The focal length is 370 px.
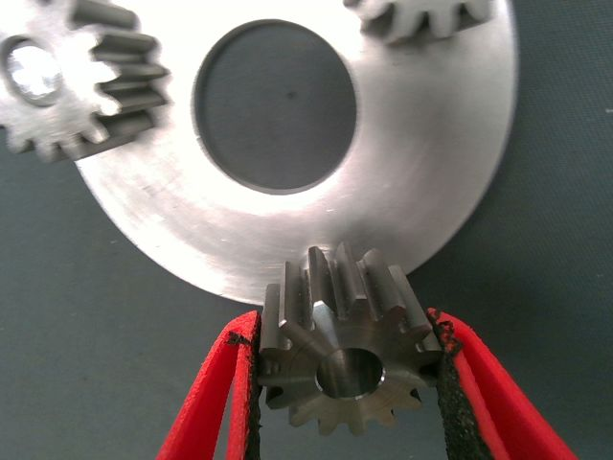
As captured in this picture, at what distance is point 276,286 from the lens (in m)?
0.097

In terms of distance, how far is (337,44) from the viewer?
0.109m

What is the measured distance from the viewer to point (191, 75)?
0.374ft

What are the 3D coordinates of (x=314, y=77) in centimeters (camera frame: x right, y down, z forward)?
(0.1, -4.7, 11.7)

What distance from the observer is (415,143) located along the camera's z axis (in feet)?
0.384

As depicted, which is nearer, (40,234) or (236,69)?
(236,69)

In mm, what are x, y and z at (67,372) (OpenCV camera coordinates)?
(-118, 71, 175)

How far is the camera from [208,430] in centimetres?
6.8

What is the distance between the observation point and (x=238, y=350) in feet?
0.261

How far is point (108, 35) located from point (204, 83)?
0.114ft

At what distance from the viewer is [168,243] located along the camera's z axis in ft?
0.441

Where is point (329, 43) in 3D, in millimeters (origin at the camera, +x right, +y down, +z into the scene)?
(5, -54, 109)

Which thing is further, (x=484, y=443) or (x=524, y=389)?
(x=524, y=389)

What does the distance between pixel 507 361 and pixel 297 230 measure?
0.106 metres

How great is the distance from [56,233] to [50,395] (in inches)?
3.66

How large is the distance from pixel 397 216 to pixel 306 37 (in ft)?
0.211

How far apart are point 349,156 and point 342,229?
0.083 feet

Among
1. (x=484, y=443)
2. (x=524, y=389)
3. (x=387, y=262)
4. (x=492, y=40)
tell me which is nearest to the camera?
(x=484, y=443)

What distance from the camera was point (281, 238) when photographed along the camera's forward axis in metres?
0.132

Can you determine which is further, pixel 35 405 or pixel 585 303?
pixel 35 405

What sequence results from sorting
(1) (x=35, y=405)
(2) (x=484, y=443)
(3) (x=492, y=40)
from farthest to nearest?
1. (1) (x=35, y=405)
2. (3) (x=492, y=40)
3. (2) (x=484, y=443)

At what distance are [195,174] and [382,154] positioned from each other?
0.063 metres

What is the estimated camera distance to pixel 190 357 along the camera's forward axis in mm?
164
